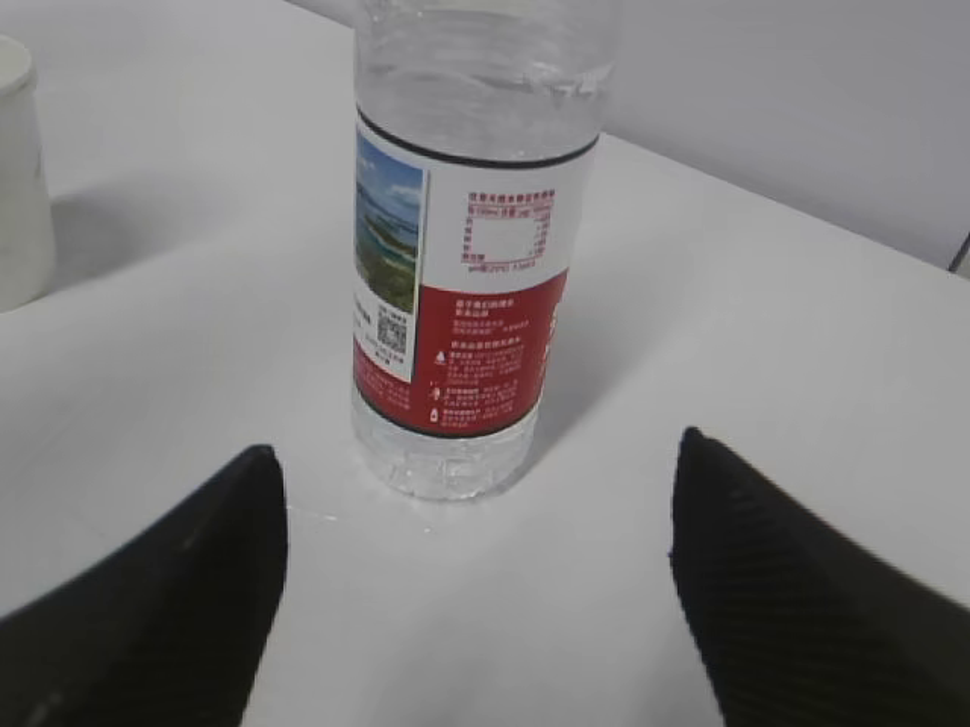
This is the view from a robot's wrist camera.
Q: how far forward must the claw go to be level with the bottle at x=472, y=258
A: 7.7 centimetres in the pointing direction.
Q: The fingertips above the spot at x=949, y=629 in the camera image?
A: Yes.
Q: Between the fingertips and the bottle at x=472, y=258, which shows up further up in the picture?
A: In the picture, the bottle at x=472, y=258 appears further up.
